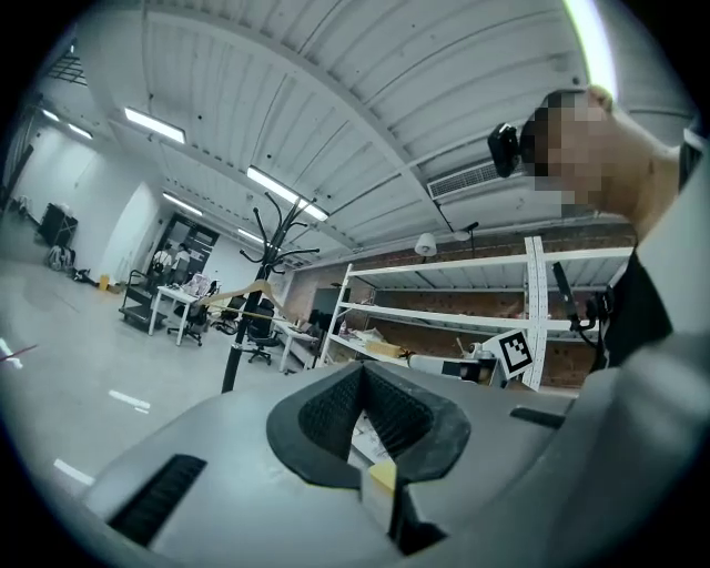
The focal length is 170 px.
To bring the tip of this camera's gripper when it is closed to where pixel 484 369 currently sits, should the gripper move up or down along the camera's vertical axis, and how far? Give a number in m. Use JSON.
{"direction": "down", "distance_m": 0.083}

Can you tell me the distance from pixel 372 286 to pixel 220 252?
531.3 centimetres

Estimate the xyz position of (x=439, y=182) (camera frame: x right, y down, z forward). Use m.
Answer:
(0.805, -0.971, 1.403)

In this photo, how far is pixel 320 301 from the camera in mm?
3047

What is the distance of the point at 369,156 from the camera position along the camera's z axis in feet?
5.170

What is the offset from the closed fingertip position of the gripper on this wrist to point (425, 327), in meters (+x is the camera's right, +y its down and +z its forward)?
(0.790, 0.490, 1.740)

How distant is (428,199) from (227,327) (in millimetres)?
5535

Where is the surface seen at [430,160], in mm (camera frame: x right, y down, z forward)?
(749, -1238, 1408)

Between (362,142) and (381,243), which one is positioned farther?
(381,243)

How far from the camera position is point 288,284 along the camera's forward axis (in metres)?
6.047

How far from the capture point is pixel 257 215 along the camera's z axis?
0.584 m

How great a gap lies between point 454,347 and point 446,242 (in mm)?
1348

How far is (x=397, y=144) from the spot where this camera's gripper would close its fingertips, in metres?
1.840

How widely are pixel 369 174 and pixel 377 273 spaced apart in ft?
3.942

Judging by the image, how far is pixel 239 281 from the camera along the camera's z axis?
503.1cm

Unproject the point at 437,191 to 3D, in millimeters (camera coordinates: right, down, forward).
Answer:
(806, -909, 1473)

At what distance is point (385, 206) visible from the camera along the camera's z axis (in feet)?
7.551

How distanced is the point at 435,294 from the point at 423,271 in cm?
57.2

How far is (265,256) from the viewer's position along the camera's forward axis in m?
0.700

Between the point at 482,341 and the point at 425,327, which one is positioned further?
the point at 425,327

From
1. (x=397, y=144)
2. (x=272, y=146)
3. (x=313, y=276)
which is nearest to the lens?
(x=397, y=144)

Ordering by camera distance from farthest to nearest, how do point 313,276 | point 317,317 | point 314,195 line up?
point 313,276
point 317,317
point 314,195

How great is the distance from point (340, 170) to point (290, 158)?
2.252ft

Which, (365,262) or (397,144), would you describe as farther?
(365,262)

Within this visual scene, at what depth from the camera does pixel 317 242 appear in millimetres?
4181

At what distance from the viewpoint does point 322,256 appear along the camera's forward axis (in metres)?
5.040

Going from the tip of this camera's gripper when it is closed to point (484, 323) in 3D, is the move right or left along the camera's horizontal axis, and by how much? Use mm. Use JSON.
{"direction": "right", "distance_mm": 817}
